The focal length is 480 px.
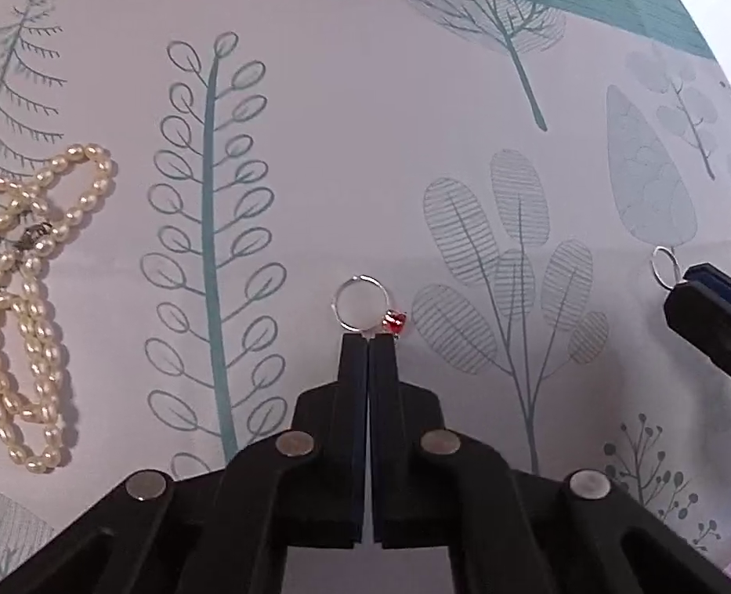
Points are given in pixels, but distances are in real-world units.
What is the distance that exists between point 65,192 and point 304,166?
0.078 metres

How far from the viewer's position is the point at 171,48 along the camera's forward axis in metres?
0.147

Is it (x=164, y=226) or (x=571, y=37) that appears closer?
(x=164, y=226)

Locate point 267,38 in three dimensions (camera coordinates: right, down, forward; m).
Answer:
(-0.037, -0.095, 0.158)

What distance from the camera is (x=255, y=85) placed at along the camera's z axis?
0.498 ft

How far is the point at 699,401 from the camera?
0.168m

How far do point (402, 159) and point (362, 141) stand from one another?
0.015m

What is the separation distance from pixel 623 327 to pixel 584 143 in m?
0.081

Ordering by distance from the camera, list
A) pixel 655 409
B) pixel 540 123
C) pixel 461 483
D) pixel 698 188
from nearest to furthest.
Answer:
pixel 461 483, pixel 655 409, pixel 540 123, pixel 698 188

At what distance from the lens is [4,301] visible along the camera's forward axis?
11.3 centimetres

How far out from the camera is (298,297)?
0.456 feet

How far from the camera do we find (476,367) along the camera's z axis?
0.485 feet

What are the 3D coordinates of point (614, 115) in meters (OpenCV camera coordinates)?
(0.121, -0.083, 0.198)

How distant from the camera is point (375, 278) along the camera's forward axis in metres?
0.146

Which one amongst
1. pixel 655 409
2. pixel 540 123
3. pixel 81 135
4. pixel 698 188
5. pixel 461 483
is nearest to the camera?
pixel 461 483

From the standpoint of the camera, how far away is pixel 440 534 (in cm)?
7.8

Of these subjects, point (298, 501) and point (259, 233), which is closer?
point (298, 501)

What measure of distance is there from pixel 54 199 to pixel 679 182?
265mm

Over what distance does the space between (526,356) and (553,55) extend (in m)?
0.146

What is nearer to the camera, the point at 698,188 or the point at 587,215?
the point at 587,215

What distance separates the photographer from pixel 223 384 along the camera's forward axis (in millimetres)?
128

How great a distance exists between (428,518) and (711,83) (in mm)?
329

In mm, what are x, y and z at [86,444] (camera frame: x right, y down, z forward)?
(-76, 44, 113)
